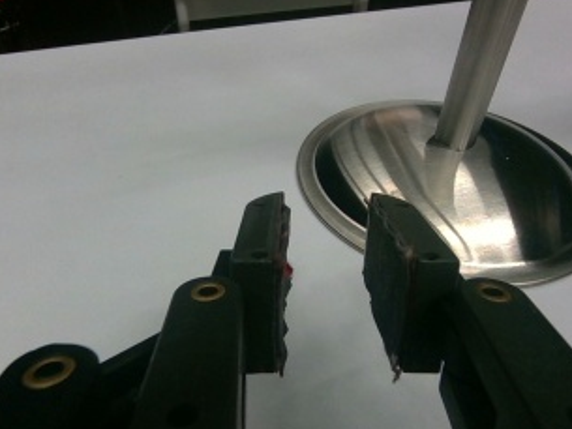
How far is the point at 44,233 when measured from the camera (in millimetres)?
175

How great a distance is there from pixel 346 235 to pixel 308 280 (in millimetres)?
27

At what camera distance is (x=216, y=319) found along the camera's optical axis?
0.07 metres

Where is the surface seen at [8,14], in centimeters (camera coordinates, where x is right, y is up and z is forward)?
(-97.1, 70.2, 142.3)

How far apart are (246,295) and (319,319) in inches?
2.90

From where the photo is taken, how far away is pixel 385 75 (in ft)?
0.97

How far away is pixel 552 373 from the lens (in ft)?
0.17

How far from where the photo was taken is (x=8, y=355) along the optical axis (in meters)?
0.13

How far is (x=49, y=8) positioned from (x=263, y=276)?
1961mm

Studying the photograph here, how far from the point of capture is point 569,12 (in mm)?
415

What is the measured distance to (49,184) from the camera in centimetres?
20.1

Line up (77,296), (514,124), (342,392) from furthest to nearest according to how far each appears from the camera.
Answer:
(514,124)
(77,296)
(342,392)

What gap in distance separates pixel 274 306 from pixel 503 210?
144 mm

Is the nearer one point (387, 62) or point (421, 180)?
point (421, 180)

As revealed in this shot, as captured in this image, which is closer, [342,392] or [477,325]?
[477,325]

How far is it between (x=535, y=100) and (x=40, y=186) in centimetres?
30.1

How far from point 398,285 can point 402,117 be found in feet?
0.59

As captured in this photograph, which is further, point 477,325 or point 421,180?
point 421,180

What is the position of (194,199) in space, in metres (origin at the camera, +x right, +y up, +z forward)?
(-0.043, 0.007, 0.192)

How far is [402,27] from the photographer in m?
0.38

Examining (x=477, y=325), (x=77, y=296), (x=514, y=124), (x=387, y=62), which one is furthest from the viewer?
(x=387, y=62)

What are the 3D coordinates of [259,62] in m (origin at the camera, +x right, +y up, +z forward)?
(-0.020, 0.116, 0.310)

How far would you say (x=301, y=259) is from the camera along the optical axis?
6.49 inches
